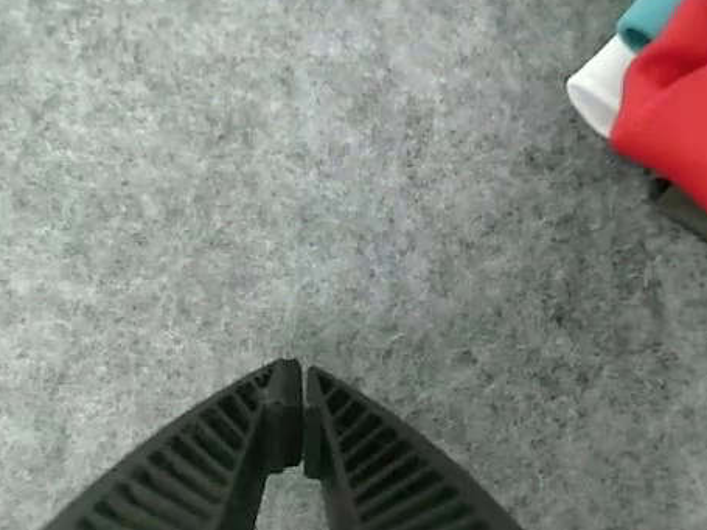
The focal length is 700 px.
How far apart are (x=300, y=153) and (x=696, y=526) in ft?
0.35

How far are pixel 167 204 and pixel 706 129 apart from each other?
0.10 meters

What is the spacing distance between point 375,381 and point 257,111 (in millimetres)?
60

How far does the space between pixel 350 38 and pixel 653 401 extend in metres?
0.10

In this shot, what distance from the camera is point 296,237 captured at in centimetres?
14.1

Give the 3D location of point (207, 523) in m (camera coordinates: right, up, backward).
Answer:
(-0.018, -0.032, -0.088)

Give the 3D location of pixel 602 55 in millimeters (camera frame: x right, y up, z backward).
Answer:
(46, 39, -131)

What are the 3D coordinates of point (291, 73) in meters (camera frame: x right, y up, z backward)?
(-0.013, 0.039, -0.144)

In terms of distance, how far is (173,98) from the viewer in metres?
0.14

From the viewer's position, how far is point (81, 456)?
134 millimetres

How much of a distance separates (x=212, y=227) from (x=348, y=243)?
2.8cm

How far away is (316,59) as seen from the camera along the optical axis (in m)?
0.14

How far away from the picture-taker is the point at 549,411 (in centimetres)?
13.9

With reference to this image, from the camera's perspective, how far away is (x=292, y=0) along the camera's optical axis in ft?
0.48

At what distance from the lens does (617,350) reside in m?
0.14

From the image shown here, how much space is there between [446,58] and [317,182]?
3.7 centimetres

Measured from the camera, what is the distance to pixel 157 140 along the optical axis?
0.14m

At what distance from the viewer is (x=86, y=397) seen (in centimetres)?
13.5
